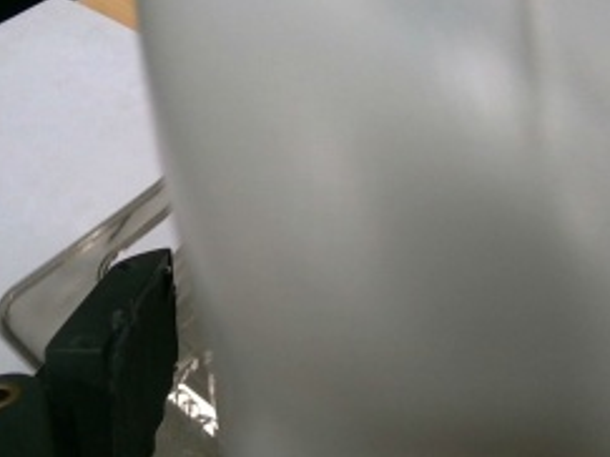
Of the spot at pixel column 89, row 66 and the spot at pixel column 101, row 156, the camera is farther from the spot at pixel column 89, row 66.
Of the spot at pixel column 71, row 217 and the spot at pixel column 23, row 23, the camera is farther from the spot at pixel column 23, row 23.
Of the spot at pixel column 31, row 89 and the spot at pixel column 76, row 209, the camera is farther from the spot at pixel column 31, row 89.
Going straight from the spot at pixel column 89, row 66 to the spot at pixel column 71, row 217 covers 127 millimetres.
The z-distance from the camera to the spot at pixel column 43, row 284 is 166 millimetres.
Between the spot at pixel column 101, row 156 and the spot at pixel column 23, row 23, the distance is 152 millimetres.
